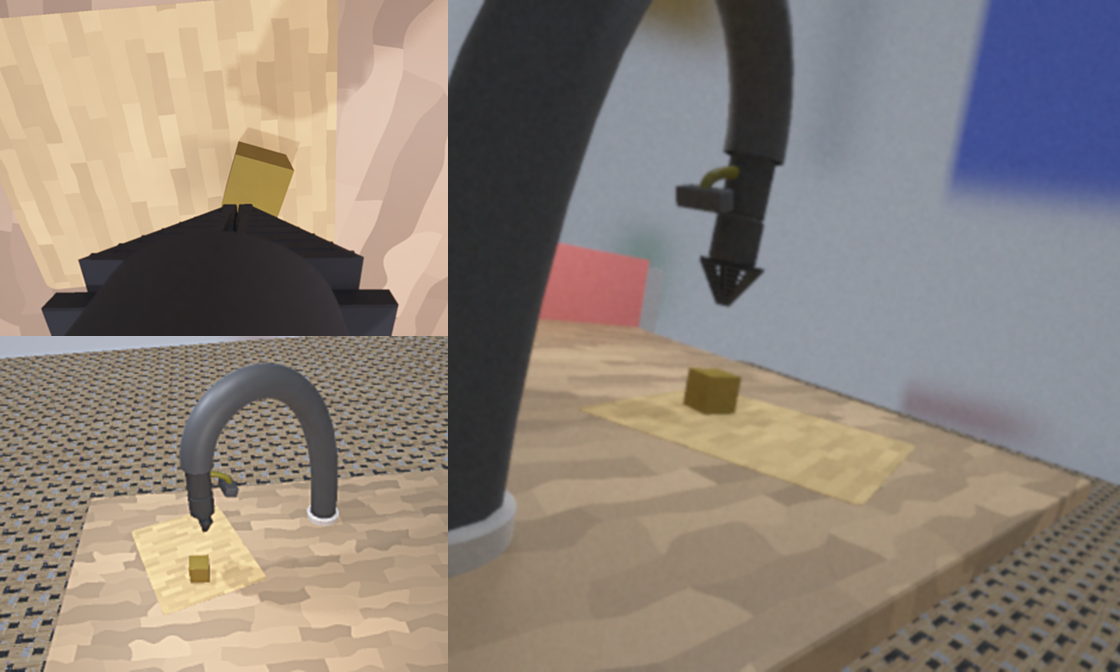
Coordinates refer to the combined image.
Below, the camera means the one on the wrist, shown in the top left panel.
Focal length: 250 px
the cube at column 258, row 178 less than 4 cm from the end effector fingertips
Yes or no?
no
